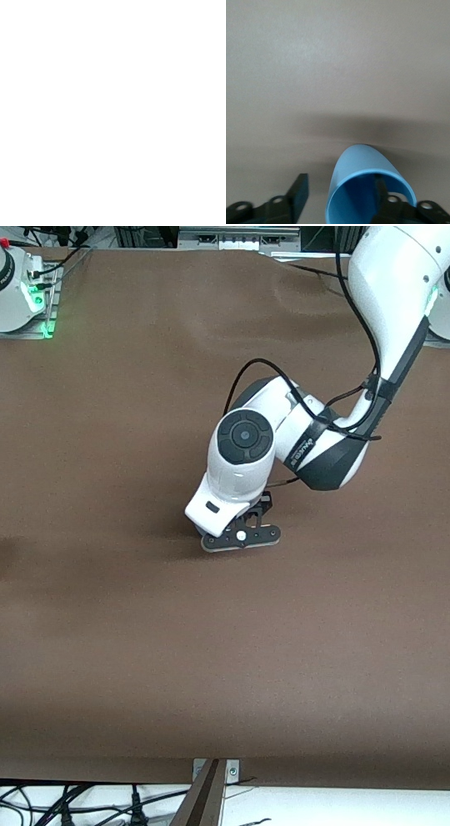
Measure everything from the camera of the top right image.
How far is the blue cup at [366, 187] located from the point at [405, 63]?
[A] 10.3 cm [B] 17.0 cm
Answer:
B
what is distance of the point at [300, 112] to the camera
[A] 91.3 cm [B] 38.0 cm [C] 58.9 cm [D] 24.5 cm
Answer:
D
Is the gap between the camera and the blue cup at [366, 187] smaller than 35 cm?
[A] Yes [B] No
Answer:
A
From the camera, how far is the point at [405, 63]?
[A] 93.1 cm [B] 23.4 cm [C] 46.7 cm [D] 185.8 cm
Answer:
B
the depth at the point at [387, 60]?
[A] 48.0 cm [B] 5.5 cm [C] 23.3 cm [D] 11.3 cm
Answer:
C
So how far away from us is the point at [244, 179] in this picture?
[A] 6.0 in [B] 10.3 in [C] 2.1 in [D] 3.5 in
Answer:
B
